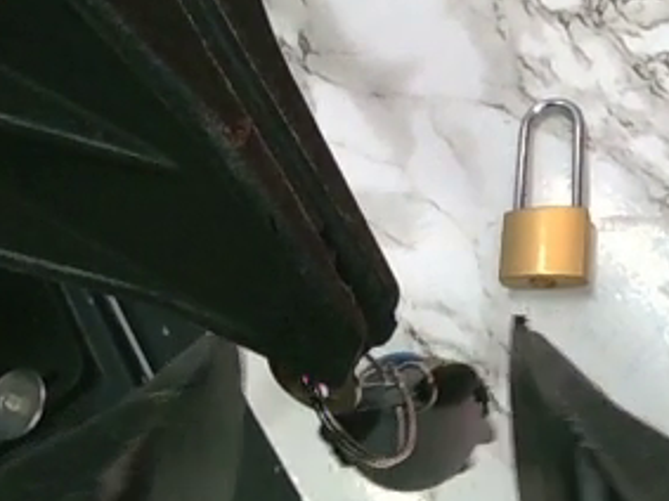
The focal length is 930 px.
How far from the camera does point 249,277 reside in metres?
0.123

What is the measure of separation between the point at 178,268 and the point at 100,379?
0.276 m

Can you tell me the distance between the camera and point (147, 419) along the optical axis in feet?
0.356

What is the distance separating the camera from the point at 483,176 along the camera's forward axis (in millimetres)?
346

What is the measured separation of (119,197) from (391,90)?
0.265 meters

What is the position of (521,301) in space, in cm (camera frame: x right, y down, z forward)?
(6.6, 1.8, 32.2)

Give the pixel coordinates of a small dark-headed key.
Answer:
(410, 412)

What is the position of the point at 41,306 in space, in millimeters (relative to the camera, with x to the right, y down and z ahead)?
(-125, 24, 409)

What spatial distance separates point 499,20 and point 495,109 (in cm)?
4.1

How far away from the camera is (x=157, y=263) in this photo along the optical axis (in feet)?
0.424

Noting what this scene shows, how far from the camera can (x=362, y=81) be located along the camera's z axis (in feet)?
1.269

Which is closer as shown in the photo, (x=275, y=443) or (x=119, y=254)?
(x=119, y=254)

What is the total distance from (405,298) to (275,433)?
6.9 centimetres

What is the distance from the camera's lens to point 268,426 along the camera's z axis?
348 mm

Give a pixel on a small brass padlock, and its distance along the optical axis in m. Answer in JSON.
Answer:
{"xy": [547, 244], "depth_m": 0.309}

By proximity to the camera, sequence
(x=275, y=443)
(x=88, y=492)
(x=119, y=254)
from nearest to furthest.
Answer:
(x=88, y=492), (x=119, y=254), (x=275, y=443)

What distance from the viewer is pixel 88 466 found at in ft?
0.312

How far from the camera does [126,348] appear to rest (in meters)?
0.392

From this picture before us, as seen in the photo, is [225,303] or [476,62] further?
[476,62]
